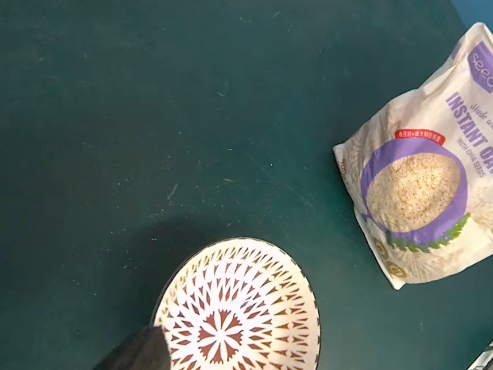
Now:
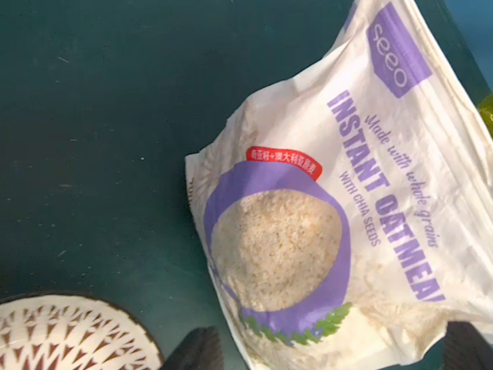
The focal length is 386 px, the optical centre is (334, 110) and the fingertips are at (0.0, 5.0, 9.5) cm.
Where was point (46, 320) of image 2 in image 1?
[239, 259]
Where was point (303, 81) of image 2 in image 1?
[429, 88]
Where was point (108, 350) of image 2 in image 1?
[270, 286]
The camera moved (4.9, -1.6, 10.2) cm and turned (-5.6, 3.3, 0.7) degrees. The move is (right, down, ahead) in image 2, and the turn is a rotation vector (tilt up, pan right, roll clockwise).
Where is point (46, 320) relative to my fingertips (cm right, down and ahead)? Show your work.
In image 1: (239, 259)
Lens distortion: small
Corrected for the turn = (239, 259) rotated by (5.6, -3.3, -0.7) degrees = (220, 220)
Parallax in x = 220 - 46 = 174 px
Pixels from centre = 220 - 334 = -114 px
Depth = (focal length * move right - pixels from centre * move ahead) / parallax = (386 * 4.9 - (-114) * 10.2) / 174 = (1891.4 - (-1162.8)) / 174 = 3054.2 / 174 = 17.6 cm
Right of the camera: about -13.1 cm
Down from the camera: about 9.0 cm
Offset = (right, down, depth) - fingertips = (-13.1, 9.0, 17.6) - (0.0, 5.0, 9.5) = (-13.1, 4.0, 8.1) cm
Between the fingers? no
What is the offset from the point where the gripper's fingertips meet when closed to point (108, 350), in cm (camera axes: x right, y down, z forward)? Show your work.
In image 1: (270, 286)
Lens distortion: small
Corrected for the turn = (270, 286) rotated by (5.6, -3.3, -0.7) degrees = (252, 245)
Parallax in x = 252 - 108 = 144 px
Pixels from centre = 252 - 334 = -82 px
Depth = (focal length * move right - pixels from centre * move ahead) / parallax = (386 * 4.9 - (-82) * 10.2) / 144 = (1891.4 - (-836.4)) / 144 = 2727.8 / 144 = 18.9 cm
Right of the camera: about -11.0 cm
Down from the camera: about 10.9 cm
Offset = (right, down, depth) - fingertips = (-11.0, 10.9, 18.9) - (0.0, 5.0, 9.5) = (-11.0, 5.9, 9.4) cm
Between the fingers? no
